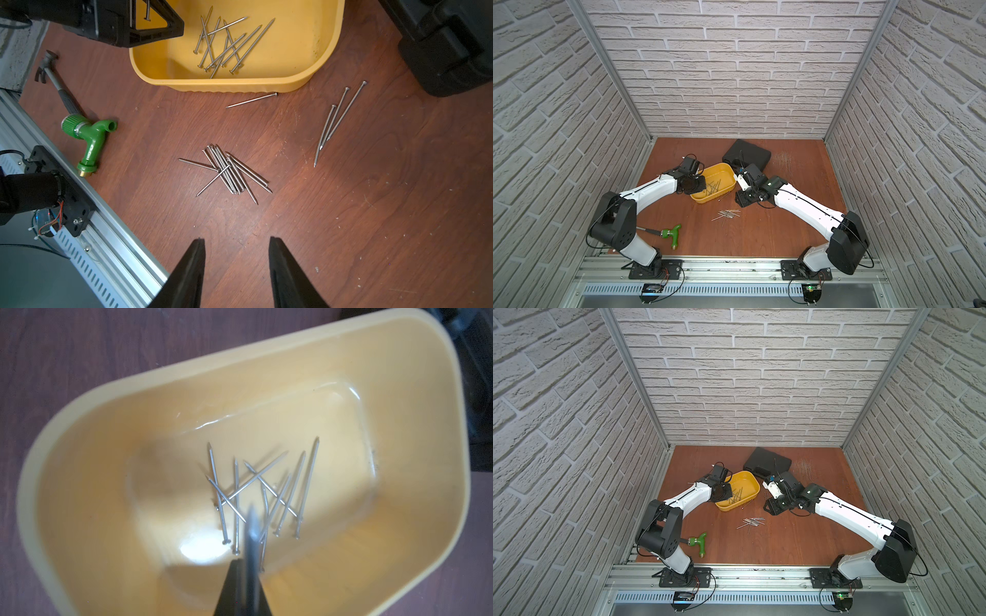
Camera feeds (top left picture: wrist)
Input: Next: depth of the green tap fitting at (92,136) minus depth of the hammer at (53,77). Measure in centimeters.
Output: approximately -6cm
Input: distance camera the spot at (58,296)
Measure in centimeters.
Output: approximately 34cm
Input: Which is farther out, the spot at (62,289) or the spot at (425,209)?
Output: the spot at (62,289)
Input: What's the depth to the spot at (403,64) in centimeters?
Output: approximately 19cm
